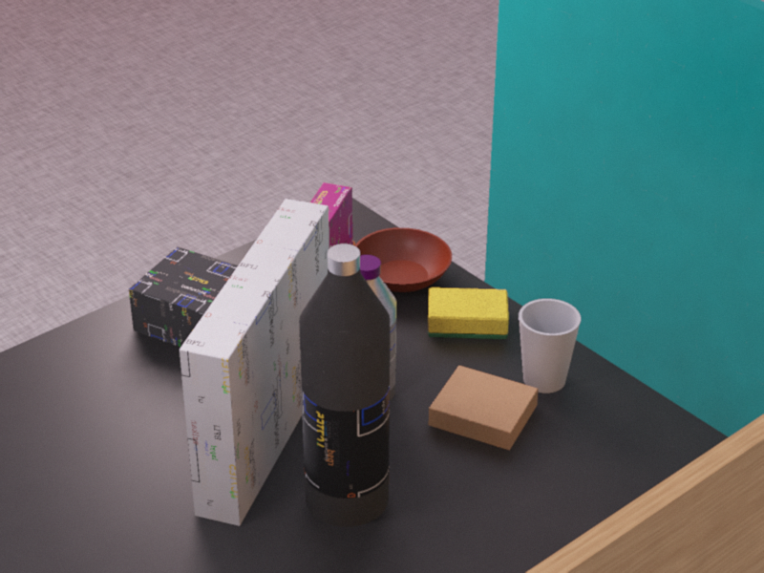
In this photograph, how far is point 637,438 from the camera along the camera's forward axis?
1.666 metres

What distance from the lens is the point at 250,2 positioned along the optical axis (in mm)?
4475

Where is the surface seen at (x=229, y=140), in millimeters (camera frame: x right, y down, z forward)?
(-385, -368, 3802)

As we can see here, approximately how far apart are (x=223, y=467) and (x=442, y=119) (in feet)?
8.144

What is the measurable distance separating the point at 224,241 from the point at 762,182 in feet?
5.813

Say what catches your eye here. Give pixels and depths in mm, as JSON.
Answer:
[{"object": "bowl", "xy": [407, 257], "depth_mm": 1944}, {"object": "box", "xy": [251, 363], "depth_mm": 1495}]

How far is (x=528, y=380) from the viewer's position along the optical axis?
173.1 cm

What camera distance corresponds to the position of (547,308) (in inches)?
68.05

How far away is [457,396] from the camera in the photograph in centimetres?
168.4

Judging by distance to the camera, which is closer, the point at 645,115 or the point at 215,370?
the point at 215,370

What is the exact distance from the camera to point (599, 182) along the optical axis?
82.46 inches

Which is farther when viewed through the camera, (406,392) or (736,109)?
(736,109)

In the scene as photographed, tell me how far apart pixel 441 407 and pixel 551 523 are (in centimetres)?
19.2

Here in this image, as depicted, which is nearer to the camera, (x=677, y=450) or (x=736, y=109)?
(x=677, y=450)

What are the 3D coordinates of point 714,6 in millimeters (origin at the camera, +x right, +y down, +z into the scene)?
(401, -338, 1816)

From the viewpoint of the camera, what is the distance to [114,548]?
1525 mm

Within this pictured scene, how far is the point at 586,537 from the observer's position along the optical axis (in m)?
1.158

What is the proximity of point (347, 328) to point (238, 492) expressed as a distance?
0.763ft
